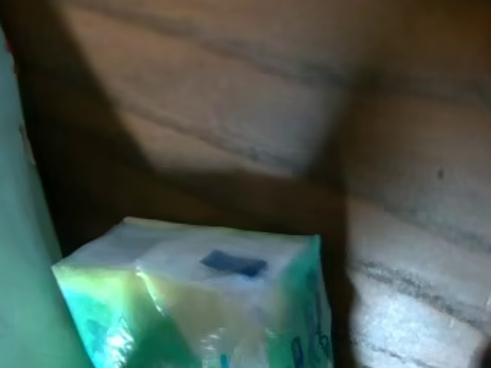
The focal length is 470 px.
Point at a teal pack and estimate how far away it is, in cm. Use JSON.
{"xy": [197, 299], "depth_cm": 8.0}
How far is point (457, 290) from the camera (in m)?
0.087
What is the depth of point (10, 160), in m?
0.099
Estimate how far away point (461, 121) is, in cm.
7.4
